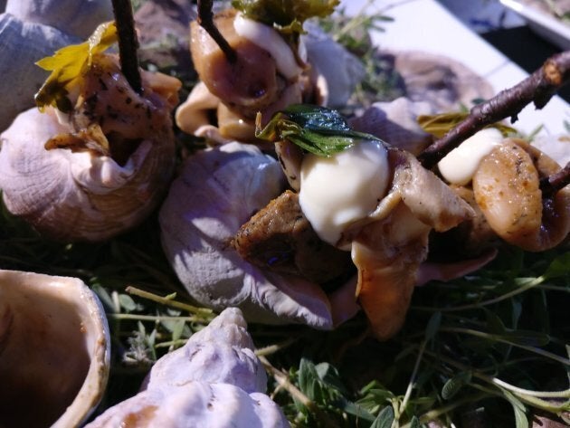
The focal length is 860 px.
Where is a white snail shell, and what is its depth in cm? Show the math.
Pixel: (215, 229)
Endpoints: (192, 156), (279, 323)
Apparent span = √((279 − 192)² + (323 − 156)²) = 188 px
Actual span ≈ 5.5 cm
Distance from the camera = focal length × actual span / apparent span = 860 × 5.5 / 188 = 25.2 cm
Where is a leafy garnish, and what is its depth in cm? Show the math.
Pixel: (311, 129)
Endpoints: (256, 122), (378, 138)
Apparent span = √((378 − 256)² + (138 − 122)²) = 123 px
Actual span ≈ 3.2 cm
Distance from the camera = focal length × actual span / apparent span = 860 × 3.2 / 123 = 22.4 cm
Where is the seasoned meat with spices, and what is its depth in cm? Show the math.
Pixel: (289, 242)
Endpoints: (247, 222), (350, 271)
Apparent span = √((350 − 247)² + (271 − 222)²) = 114 px
Actual span ≈ 3.2 cm
Distance from the camera = focal length × actual span / apparent span = 860 × 3.2 / 114 = 24.1 cm
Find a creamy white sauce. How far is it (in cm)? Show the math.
Pixel: (343, 187)
Endpoints: (309, 222), (383, 146)
Apparent span = √((383 − 309)² + (222 − 146)²) = 106 px
Actual span ≈ 2.8 cm
Distance from the camera = focal length × actual span / apparent span = 860 × 2.8 / 106 = 22.7 cm
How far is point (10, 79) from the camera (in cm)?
27.5
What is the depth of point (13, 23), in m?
0.275
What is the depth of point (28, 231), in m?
0.268
